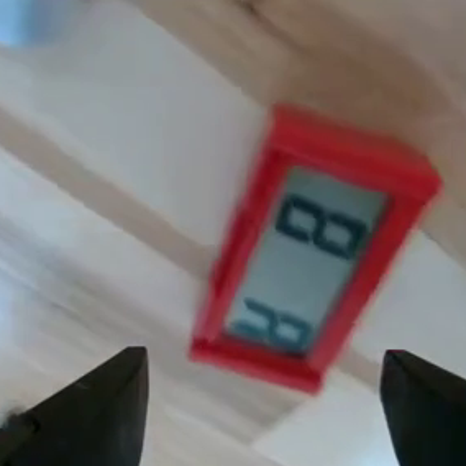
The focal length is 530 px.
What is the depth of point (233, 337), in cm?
12.9
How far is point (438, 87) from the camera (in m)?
0.104
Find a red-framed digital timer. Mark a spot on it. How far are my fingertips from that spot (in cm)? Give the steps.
Where the fingertips would meet: at (266, 370), depth ≈ 10.9 cm
Red-framed digital timer: at (310, 250), depth ≈ 11.4 cm
Forward = object depth − fingertip depth = 11.4 − 10.9 = 0.5 cm
Right of the fingertips ≈ 1.0 cm
Down from the fingertips ≈ -2.5 cm
Total distance = √(forward² + right² + down²) = √(0.5² + 1.0² + (-2.5)²) = 2.7 cm
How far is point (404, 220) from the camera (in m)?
0.106
